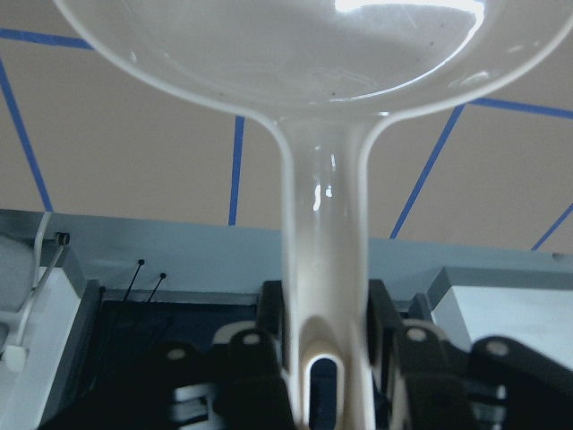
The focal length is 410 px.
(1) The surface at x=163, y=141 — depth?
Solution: around 0.475 metres
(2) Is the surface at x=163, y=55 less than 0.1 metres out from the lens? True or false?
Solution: false
